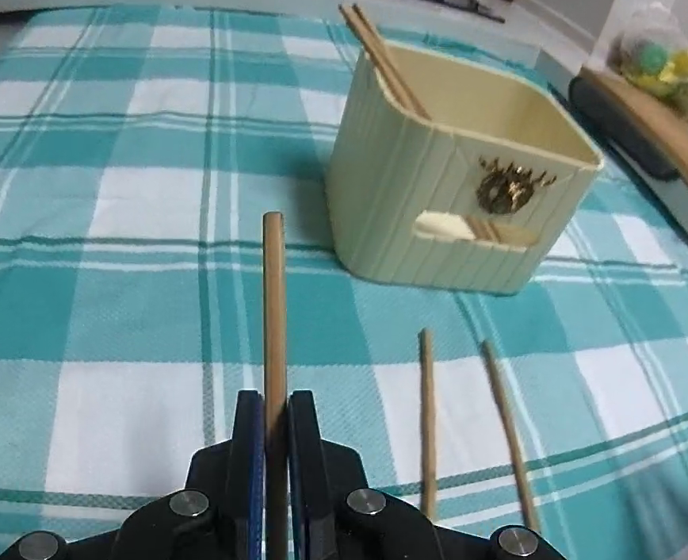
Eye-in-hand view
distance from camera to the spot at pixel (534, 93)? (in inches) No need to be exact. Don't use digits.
fourteen inches
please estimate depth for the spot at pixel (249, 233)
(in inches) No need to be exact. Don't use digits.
thirteen inches
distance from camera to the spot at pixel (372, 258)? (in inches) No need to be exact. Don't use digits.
thirteen inches
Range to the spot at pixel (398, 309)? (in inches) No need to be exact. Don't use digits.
thirteen inches
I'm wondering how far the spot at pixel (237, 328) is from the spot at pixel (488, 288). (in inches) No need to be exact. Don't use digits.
seven inches
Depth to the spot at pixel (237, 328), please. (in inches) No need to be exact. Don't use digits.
eleven inches
